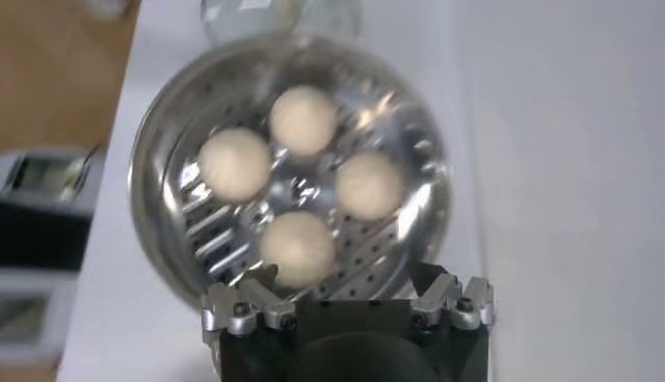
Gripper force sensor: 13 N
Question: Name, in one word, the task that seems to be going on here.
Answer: Cooking

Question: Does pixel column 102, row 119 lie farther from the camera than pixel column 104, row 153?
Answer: yes

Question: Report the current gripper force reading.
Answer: 13 N

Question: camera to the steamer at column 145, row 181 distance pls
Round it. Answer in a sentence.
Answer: The scene depth at the steamer at column 145, row 181 is 31 centimeters.

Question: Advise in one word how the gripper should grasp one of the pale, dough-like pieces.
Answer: Gently

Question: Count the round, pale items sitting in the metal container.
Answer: There are four round, pale items in the metal container.

